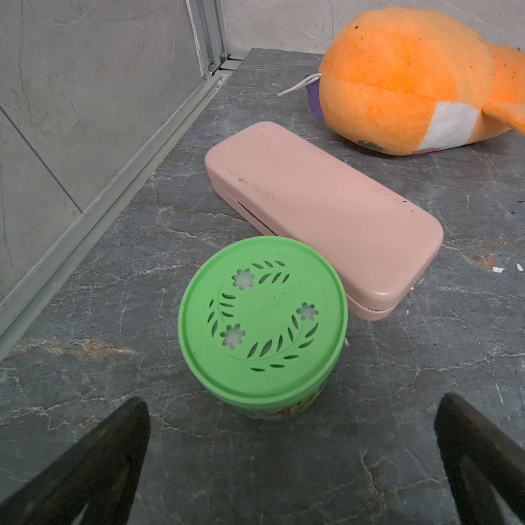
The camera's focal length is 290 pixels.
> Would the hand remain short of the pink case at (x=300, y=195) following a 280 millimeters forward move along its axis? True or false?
False
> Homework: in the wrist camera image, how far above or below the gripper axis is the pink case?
Approximately 32 millimeters up.
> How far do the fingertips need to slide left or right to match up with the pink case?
Roughly 6 millimeters right for the pink case.
